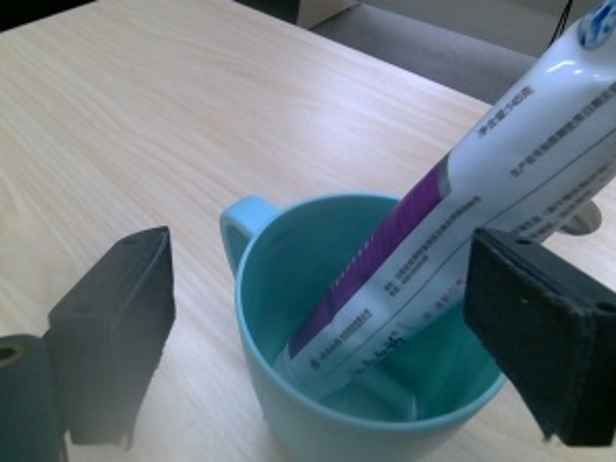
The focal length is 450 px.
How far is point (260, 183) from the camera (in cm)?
32.7
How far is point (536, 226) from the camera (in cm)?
12.0
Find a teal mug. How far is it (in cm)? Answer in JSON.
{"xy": [366, 431], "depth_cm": 11.5}
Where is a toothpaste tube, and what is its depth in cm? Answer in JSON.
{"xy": [556, 139], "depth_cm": 11.0}
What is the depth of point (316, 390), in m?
0.191
